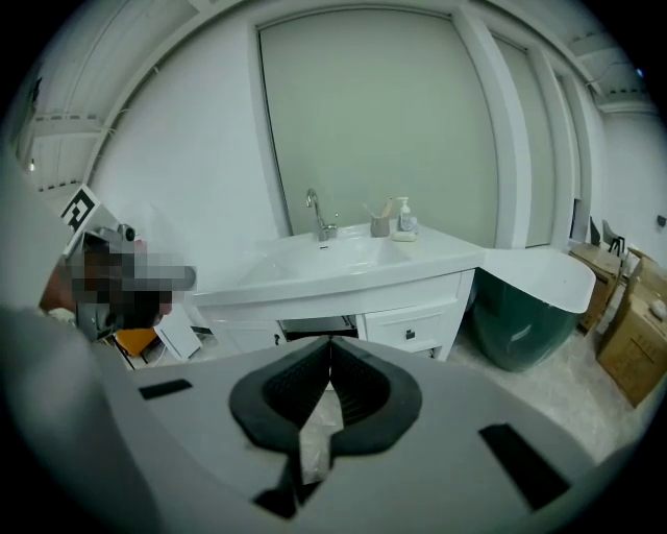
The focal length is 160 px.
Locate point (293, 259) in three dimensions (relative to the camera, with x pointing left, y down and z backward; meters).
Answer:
(0.199, -0.017, -0.791)

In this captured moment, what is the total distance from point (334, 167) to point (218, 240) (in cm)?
87.5

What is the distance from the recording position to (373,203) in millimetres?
905

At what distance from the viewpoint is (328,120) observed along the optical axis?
737 millimetres

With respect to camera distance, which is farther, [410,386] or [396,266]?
[396,266]

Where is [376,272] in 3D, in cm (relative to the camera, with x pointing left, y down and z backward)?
(-11.1, 2.6, -38.3)

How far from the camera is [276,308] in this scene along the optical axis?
1.509ft

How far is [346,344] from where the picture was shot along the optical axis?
0.305 ft

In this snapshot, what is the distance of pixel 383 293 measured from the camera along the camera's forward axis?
415 millimetres

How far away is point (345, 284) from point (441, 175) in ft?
3.193

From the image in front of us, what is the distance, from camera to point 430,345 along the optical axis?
0.482m

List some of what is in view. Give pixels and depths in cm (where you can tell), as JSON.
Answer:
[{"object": "vanity", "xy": [343, 281], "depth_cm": 39.3}, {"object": "faucet", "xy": [316, 217]}, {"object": "teal bathtub", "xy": [521, 312]}]

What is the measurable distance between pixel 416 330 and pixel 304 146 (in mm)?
1071

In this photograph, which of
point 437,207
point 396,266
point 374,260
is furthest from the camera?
point 437,207

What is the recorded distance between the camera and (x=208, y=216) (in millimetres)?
851

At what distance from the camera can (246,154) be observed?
2.307ft

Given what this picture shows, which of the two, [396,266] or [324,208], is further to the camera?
[324,208]

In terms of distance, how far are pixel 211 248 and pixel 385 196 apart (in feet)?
3.957
